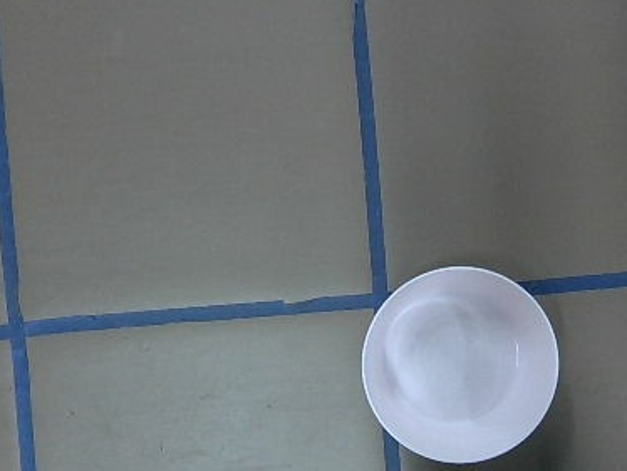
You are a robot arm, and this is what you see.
> What distance is point <485, 14> from the camera at?
1) 12.6 cm 2) 51.4 cm 3) 6.3 cm 4) 25.5 cm
2
> What distance is point <295, 289> from the camera at?
1) 104.3 cm 2) 51.6 cm
2
> What's the range from the camera to point <577, 104>?
1) 50.6 cm 2) 12.9 cm 3) 6.5 cm 4) 25.5 cm
1
